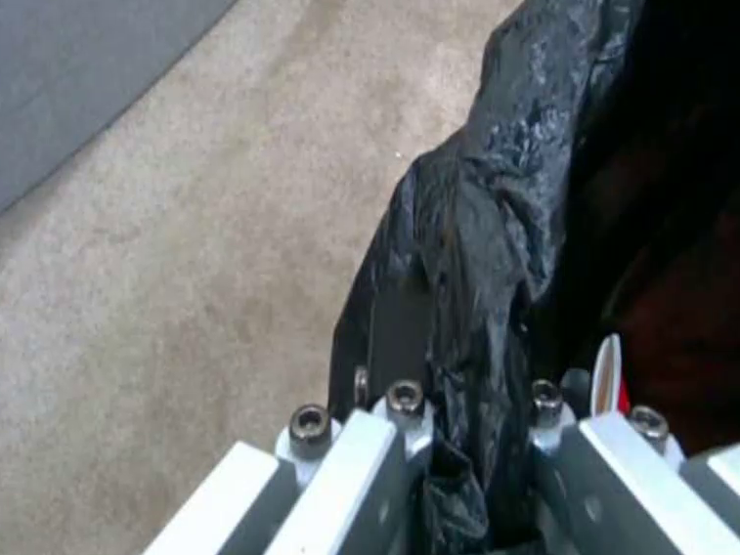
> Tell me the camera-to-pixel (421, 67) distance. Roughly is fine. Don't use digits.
sixty-seven centimetres
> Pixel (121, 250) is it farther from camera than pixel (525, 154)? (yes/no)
yes
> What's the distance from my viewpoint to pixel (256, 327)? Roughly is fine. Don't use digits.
forty-seven centimetres
